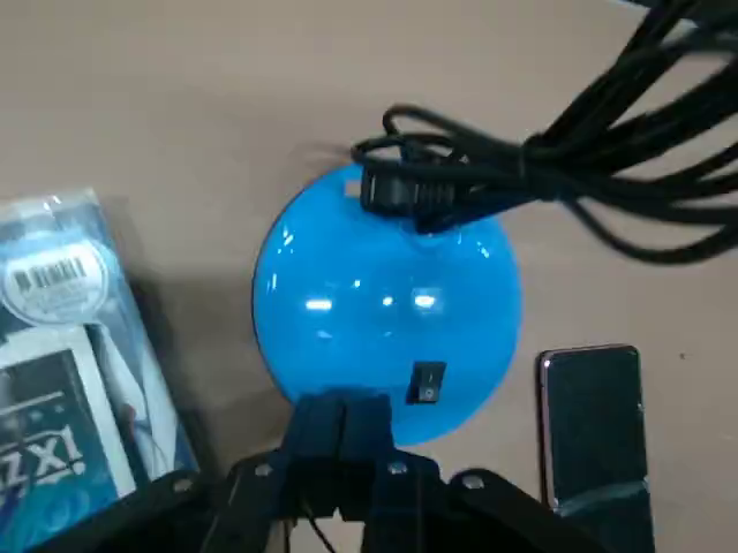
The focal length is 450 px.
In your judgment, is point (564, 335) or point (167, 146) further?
point (564, 335)

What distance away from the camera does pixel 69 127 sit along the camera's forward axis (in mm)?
177

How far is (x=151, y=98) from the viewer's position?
7.43 inches

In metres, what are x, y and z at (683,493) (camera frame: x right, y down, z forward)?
(0.203, 0.139, 0.289)

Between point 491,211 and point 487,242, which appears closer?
point 491,211

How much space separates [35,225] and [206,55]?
0.332ft

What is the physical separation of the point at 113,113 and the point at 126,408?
0.12 m

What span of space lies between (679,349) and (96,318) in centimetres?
33.8

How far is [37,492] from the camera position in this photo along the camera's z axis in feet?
0.51

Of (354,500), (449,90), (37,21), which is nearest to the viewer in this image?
(354,500)

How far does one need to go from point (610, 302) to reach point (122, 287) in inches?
10.53

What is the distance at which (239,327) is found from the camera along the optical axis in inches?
7.74

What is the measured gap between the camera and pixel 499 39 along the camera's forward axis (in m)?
0.26

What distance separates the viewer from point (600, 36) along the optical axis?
288mm

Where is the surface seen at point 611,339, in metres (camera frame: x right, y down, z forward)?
(0.149, 0.036, 0.275)

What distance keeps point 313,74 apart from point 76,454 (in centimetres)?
19.0

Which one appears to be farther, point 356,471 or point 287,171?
point 287,171

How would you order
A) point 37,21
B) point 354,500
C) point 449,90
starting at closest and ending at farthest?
point 354,500 → point 37,21 → point 449,90

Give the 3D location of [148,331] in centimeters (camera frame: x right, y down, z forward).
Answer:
(-9.3, 2.1, 18.3)

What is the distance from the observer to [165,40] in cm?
19.2

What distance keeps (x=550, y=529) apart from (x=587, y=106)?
0.09 m

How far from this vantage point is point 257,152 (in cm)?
20.4

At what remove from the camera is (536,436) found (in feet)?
0.82
